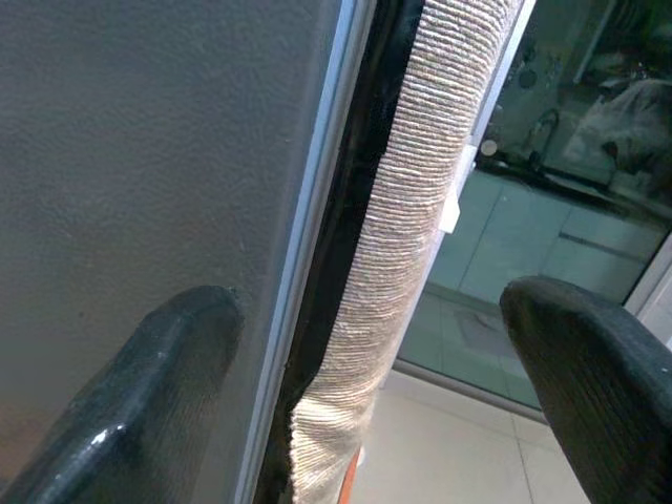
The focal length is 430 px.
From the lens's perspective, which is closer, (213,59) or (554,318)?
(554,318)

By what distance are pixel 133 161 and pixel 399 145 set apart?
0.069 m

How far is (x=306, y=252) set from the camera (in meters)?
0.118

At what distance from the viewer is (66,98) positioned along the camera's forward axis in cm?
10.7

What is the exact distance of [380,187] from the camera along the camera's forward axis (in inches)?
4.31

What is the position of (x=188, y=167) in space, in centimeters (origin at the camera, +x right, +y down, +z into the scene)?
(-3.9, -2.3, 10.8)

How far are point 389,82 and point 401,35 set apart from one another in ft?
0.036

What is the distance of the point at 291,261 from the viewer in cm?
12.0

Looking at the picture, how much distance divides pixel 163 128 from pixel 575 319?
3.94 inches

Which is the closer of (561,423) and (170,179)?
(561,423)

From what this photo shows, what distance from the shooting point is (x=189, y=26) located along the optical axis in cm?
10.6

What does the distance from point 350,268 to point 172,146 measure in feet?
0.185

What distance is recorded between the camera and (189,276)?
0.400ft

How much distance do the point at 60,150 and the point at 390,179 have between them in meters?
0.088

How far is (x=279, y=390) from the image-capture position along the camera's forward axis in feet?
0.465

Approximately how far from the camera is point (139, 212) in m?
0.117

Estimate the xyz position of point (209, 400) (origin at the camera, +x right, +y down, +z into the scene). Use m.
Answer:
(-0.027, 0.029, 0.086)

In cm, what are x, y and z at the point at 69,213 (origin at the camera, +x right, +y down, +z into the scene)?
(-7.9, -1.2, 12.2)

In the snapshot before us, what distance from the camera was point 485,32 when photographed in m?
0.102

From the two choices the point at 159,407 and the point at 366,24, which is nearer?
the point at 159,407

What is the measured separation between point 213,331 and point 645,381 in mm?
71
